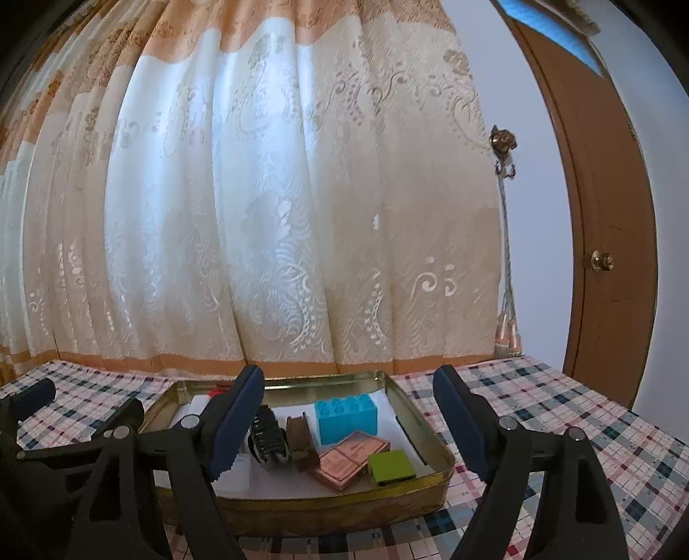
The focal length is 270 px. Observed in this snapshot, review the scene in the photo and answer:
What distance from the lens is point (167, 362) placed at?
16.68 inches

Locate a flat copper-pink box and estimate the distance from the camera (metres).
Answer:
(351,459), 0.207 metres

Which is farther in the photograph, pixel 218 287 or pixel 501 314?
pixel 501 314

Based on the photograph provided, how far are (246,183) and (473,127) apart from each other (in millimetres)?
389

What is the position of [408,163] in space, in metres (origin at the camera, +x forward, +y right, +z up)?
(0.362, 0.093, 0.205)

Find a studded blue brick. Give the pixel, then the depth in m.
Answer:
[347, 416], 0.253 m

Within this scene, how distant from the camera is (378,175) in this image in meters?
0.37

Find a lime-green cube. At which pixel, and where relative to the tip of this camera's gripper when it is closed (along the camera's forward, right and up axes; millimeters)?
(392, 468), offset (46, 34, -98)

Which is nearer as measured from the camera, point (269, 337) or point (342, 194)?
point (342, 194)

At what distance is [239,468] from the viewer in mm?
202

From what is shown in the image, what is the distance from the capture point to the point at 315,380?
0.33m

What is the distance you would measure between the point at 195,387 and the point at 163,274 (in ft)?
0.78

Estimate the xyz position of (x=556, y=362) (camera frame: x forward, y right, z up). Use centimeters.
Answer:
(53.9, 56.9, -17.7)

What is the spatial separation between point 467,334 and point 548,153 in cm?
51.3

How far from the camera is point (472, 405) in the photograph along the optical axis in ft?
0.25

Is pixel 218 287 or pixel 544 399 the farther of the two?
pixel 218 287

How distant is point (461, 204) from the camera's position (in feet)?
1.24

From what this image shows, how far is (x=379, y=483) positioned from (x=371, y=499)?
25mm

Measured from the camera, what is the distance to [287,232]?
1.225 feet

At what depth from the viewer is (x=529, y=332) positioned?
0.51 metres
